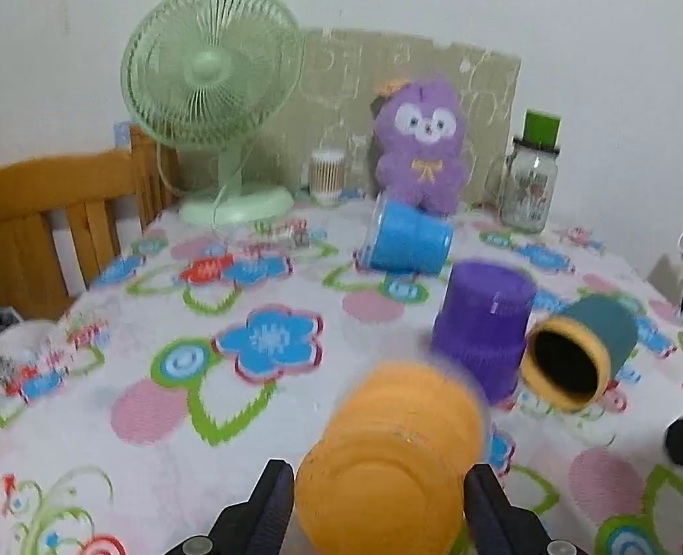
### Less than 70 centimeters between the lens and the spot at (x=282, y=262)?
Yes

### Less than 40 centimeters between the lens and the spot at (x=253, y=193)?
No

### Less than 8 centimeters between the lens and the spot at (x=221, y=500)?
No

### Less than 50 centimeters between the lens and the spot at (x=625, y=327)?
Yes

